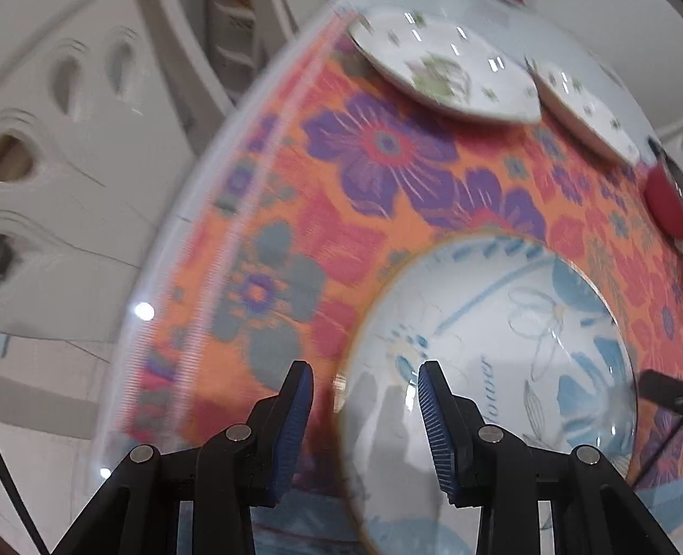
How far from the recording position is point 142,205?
0.805 ft

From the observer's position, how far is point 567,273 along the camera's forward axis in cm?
17.2

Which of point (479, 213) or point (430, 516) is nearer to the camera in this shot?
point (430, 516)

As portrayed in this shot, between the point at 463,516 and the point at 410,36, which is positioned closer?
the point at 463,516

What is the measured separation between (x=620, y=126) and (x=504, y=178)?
30.8cm

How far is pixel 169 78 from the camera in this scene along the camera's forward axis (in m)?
0.25

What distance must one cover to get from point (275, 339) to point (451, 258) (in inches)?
3.72

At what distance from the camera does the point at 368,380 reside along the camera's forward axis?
13.9 cm

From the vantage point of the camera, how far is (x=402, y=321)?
15.2 cm

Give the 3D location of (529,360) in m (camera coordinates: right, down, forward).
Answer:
(0.108, 0.048, 0.166)

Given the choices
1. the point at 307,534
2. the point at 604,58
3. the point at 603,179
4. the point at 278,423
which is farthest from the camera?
the point at 604,58

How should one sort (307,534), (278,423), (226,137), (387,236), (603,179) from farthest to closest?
(603,179), (226,137), (387,236), (307,534), (278,423)

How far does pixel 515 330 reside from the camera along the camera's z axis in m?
0.17

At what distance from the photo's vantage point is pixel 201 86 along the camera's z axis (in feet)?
0.94

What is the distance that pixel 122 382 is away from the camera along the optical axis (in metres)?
0.13

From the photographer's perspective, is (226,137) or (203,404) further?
(226,137)

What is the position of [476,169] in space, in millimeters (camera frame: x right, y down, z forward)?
(100, -82, 225)

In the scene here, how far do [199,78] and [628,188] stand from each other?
51.0 centimetres

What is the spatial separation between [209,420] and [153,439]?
3.1 cm

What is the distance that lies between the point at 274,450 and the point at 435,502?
0.10 metres

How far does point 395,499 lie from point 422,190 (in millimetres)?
176

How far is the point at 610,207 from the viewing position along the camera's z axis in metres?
0.26

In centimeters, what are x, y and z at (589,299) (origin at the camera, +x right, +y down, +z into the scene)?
(15.7, 1.3, 17.0)
